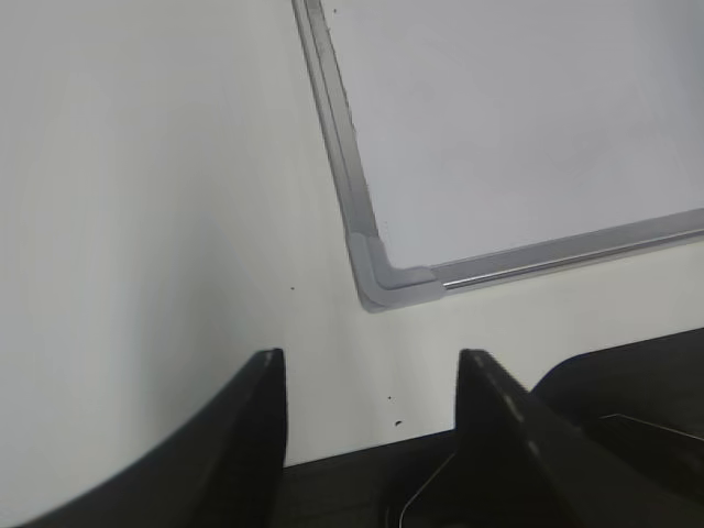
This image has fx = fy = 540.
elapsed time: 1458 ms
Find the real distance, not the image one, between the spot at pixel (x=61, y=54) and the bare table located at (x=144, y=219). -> 0.138 meters
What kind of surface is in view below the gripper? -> It is a smooth, pale, white or light grey tabletop.
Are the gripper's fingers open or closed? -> They are open, with a gap between them.
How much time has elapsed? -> 1458 ms have elapsed.
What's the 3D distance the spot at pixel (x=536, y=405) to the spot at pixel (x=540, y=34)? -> 0.341 meters
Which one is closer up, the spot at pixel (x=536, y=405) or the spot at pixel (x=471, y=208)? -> The spot at pixel (x=536, y=405)
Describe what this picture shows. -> Two dark gripper fingers are over a pale tabletop, where a white board with a grey frame and a rounded plastic corner lies, with dark cables near the bottom edge.
